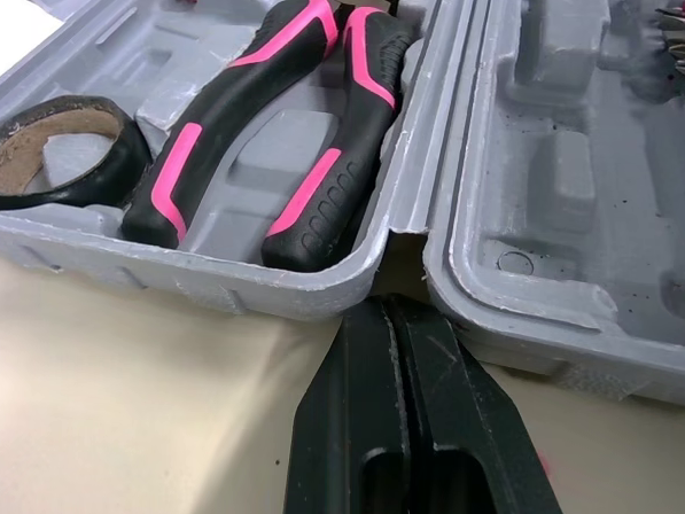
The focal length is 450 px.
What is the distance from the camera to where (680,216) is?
0.325 feet

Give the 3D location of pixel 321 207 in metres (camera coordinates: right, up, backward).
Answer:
(-0.004, 0.010, -0.093)

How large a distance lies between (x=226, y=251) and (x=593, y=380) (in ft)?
0.260

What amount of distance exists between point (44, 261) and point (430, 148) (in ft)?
0.291

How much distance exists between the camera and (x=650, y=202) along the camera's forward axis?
0.339 feet

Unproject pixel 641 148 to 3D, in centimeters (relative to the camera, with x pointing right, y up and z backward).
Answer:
(7.6, 2.8, -11.3)

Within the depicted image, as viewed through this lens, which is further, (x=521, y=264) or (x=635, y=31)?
(x=635, y=31)

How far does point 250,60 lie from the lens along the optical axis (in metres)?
0.122

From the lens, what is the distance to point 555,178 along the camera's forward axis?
0.102 meters

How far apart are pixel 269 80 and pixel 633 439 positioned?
0.384ft

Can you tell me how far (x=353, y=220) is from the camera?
3.91 inches

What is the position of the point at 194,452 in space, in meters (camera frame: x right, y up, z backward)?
(-0.029, -0.038, -0.086)

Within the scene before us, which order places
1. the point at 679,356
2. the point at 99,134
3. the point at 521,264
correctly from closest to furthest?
the point at 679,356
the point at 521,264
the point at 99,134

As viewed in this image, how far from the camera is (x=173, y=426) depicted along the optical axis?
0.090 m

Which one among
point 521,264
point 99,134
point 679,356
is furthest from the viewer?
point 99,134

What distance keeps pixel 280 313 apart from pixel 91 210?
4.7 centimetres

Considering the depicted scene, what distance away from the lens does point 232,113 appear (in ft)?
0.377

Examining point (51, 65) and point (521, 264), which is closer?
point (521, 264)

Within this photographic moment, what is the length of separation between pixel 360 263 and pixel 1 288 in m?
0.095

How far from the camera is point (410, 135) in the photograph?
0.097 meters

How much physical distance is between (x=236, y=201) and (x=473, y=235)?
0.058 m

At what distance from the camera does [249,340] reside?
0.322 ft
